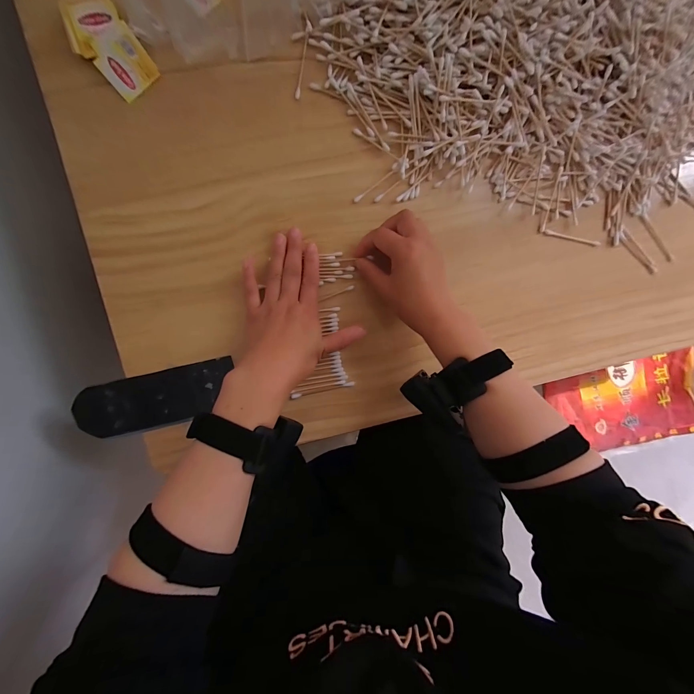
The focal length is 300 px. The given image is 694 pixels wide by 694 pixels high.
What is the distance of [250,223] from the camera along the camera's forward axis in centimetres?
33.3

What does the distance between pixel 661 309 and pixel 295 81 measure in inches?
20.27

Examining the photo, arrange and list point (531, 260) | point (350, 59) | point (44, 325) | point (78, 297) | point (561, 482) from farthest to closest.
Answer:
point (78, 297), point (44, 325), point (531, 260), point (350, 59), point (561, 482)

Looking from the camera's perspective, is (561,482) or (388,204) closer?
(561,482)

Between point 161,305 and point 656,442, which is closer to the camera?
point 161,305

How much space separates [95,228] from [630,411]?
142.2 cm

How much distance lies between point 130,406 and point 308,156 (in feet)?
1.095

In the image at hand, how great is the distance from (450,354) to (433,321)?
0.109 feet

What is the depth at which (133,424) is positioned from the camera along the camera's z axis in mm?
331

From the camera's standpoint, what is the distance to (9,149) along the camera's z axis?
0.376 m

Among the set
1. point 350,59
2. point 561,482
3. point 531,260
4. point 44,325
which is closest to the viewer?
point 561,482

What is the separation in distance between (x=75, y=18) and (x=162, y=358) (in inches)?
12.91

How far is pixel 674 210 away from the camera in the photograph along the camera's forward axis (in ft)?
1.254

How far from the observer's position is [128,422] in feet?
1.090

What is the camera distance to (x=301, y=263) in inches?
12.67

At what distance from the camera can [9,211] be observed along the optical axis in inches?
14.53

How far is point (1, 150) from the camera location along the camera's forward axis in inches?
14.43

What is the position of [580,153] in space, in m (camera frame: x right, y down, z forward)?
(0.262, -0.218, 0.342)

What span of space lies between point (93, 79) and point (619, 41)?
539 mm

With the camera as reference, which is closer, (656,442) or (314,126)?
(314,126)

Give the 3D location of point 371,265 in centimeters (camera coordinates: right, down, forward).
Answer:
(2.6, -8.4, 31.5)

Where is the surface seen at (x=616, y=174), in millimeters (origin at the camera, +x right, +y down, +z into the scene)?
(320, -205, 362)

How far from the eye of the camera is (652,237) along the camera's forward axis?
379 millimetres
